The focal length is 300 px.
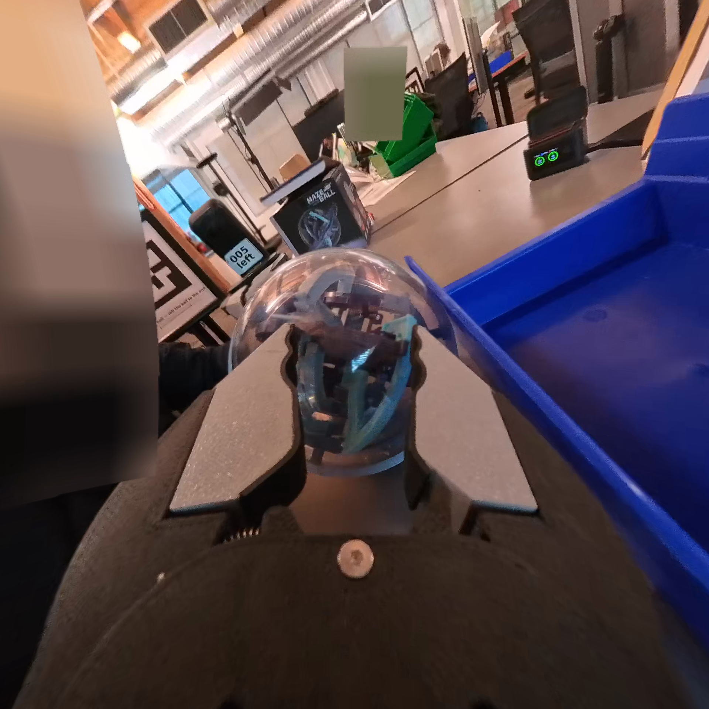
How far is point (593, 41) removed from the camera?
0.651 meters

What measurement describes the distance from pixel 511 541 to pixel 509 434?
28 mm

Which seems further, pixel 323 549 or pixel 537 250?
pixel 537 250

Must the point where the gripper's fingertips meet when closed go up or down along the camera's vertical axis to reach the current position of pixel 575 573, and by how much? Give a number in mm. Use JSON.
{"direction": "down", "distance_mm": 52}

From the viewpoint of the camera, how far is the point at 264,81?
1.381m

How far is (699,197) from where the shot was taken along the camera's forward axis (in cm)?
21.7

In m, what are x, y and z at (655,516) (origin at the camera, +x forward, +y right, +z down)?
(0.066, 0.067, 0.036)

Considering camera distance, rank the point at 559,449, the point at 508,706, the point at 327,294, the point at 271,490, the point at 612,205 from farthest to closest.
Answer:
1. the point at 612,205
2. the point at 327,294
3. the point at 559,449
4. the point at 271,490
5. the point at 508,706

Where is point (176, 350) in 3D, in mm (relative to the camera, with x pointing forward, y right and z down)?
(465, -279, -7)

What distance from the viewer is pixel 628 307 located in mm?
225

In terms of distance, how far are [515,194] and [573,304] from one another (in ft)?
1.083

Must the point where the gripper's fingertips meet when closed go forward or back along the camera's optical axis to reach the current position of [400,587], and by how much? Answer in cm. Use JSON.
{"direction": "back", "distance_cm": 10.6}

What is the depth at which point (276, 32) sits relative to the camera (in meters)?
4.974

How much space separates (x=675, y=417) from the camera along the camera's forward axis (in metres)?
0.160

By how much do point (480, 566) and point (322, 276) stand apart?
138 mm

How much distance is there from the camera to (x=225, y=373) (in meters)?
0.453

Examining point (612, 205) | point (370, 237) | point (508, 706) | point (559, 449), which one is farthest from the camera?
point (370, 237)

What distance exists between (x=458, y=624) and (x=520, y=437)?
0.048 metres

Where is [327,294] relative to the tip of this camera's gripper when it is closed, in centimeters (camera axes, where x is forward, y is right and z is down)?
(0.1, -1.4, -1.7)

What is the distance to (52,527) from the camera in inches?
11.17

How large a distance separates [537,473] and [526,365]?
191mm

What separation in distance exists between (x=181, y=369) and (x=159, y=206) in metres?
5.631

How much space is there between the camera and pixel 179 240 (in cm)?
481.6

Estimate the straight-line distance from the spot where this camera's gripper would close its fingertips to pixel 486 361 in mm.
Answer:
74

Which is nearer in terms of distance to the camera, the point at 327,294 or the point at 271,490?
the point at 271,490

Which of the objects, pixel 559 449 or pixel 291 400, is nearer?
pixel 291 400

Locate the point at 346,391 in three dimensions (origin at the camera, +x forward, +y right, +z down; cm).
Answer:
(14.7, -0.4, 1.8)
